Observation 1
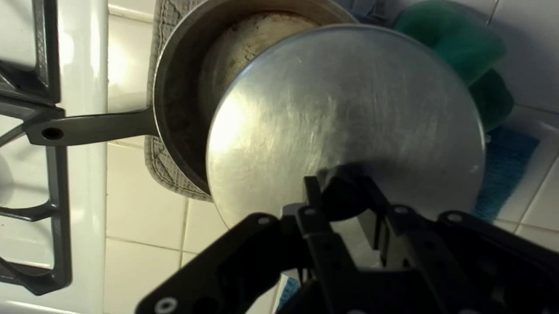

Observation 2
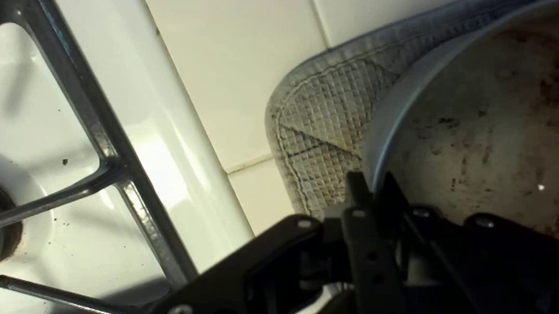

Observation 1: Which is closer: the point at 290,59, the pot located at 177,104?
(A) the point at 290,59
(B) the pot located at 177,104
(A) the point at 290,59
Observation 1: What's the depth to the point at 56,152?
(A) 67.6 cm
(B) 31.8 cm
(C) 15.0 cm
(B) 31.8 cm
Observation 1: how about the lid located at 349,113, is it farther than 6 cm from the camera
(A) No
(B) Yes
(B) Yes
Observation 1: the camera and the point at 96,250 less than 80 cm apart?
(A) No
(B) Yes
(B) Yes
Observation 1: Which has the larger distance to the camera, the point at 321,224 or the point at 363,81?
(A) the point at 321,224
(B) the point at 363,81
(B) the point at 363,81
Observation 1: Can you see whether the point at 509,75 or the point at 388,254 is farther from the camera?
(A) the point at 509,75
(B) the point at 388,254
(A) the point at 509,75
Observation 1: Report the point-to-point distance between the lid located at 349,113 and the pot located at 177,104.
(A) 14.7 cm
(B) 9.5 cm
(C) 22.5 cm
(A) 14.7 cm
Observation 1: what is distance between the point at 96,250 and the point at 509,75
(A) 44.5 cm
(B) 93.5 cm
(A) 44.5 cm
